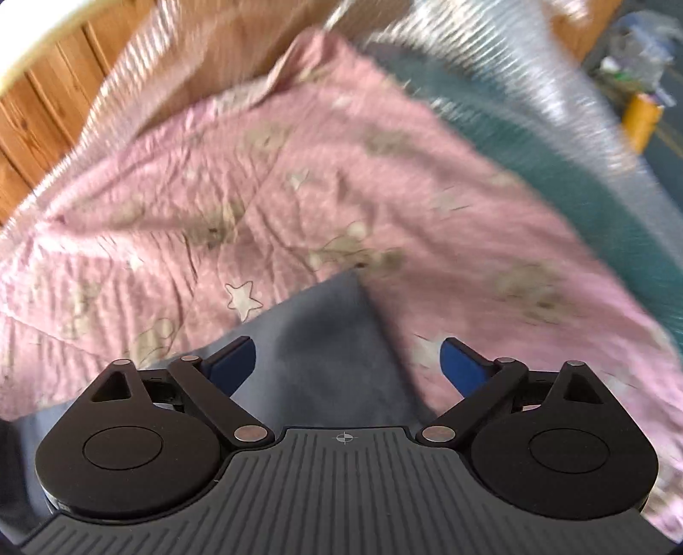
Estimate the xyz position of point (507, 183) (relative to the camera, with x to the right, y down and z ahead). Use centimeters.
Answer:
(13.6, -7.1, 24.3)

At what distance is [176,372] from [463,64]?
366 mm

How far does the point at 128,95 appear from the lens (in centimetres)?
24.4

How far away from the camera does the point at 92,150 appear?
26.0 cm

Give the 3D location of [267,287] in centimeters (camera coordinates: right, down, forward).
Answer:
(-5.8, 1.6, 21.4)

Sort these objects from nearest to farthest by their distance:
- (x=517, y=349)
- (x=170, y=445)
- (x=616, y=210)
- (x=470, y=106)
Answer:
1. (x=170, y=445)
2. (x=517, y=349)
3. (x=616, y=210)
4. (x=470, y=106)

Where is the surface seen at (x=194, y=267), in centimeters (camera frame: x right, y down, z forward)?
(-12.6, 0.2, 23.2)

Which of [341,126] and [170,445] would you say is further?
[341,126]

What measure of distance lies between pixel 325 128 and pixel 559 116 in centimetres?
25.2

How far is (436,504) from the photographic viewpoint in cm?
3.7

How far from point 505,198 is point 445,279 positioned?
0.317 feet

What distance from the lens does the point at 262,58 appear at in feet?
0.966

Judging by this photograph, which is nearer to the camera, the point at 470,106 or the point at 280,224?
the point at 280,224

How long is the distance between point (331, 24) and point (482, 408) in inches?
15.44

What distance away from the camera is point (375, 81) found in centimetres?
31.6

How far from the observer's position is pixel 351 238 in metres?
0.227

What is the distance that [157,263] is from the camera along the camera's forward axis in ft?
0.781

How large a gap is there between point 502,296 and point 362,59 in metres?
0.313

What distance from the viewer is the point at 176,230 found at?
0.836 ft

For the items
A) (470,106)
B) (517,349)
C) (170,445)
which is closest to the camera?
(170,445)

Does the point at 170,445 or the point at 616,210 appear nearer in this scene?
the point at 170,445

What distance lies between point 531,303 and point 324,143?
0.227 meters

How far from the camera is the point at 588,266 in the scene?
0.197 meters
